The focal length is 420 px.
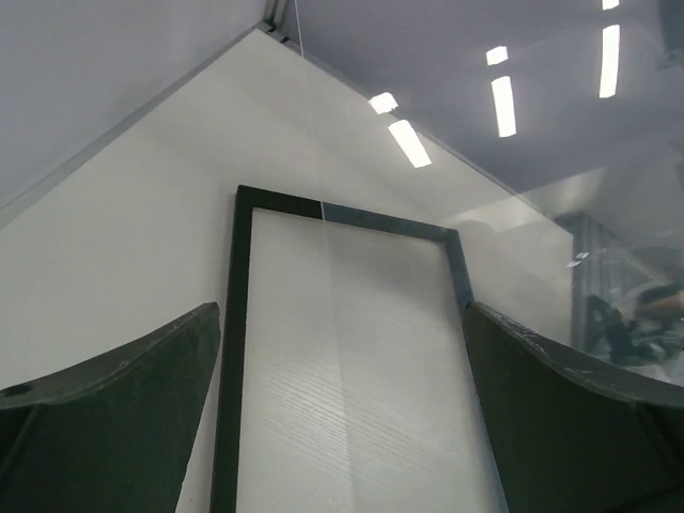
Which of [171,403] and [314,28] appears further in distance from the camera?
[314,28]

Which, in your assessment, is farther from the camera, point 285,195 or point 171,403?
point 285,195

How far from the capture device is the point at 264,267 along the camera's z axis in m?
0.506

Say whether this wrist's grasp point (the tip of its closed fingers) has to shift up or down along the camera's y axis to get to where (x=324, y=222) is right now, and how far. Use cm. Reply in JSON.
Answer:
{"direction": "up", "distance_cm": 6.8}

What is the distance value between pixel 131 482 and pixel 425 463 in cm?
44.0

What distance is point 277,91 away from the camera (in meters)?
0.675

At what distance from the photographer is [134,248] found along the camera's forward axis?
1.503 feet

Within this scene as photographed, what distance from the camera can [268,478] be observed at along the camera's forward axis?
0.397m

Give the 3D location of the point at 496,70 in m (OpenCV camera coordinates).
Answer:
(0.262, -0.330, 0.721)

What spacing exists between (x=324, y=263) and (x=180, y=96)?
32.3 cm

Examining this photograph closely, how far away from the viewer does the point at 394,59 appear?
77.1 centimetres

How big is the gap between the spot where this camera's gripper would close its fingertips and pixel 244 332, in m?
0.329

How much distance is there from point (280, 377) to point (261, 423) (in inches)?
2.01

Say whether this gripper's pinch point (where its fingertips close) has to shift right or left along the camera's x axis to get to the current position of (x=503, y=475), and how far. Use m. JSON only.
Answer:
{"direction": "right", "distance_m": 0.045}

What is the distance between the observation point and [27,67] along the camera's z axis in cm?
36.0

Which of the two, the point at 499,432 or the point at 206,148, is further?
the point at 206,148

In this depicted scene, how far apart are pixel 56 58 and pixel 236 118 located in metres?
0.256

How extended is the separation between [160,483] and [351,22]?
32.04 inches

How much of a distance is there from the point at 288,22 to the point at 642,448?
882 mm

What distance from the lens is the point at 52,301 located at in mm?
400

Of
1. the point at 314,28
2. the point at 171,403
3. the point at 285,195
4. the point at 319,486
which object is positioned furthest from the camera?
the point at 314,28

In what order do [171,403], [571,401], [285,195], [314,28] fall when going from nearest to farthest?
[571,401] → [171,403] → [285,195] → [314,28]

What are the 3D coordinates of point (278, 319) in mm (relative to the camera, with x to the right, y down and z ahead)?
(-77, 68, 481)

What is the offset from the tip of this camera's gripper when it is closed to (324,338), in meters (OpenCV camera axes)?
(-0.023, 0.075, 0.343)

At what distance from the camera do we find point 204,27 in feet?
1.967

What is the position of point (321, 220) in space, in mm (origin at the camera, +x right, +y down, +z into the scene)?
(-34, -54, 576)

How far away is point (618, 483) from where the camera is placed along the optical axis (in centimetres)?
6.7
